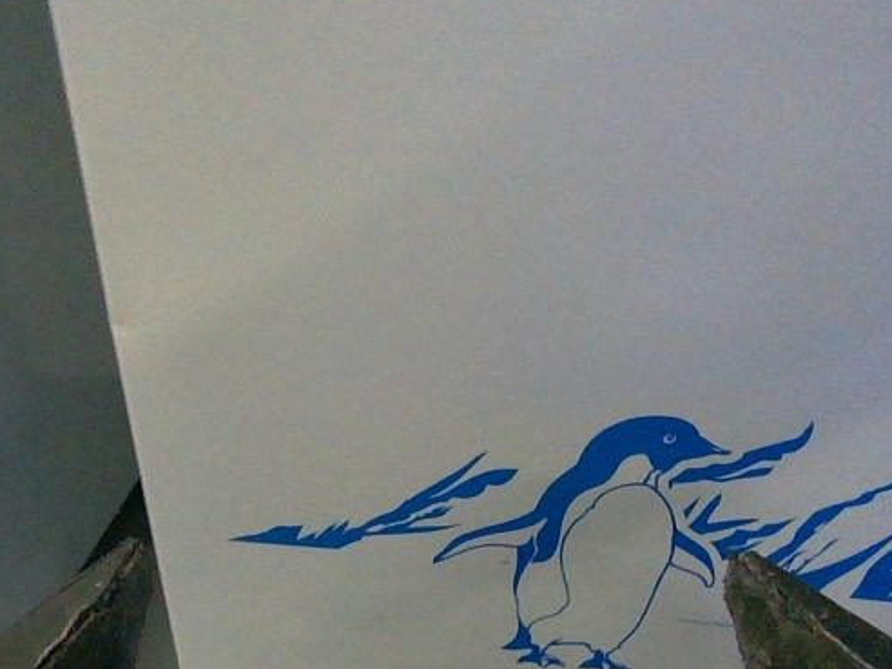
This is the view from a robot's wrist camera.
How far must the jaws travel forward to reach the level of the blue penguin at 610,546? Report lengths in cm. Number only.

11.8

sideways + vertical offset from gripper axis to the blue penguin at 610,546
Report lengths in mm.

74 to the right; 95 down

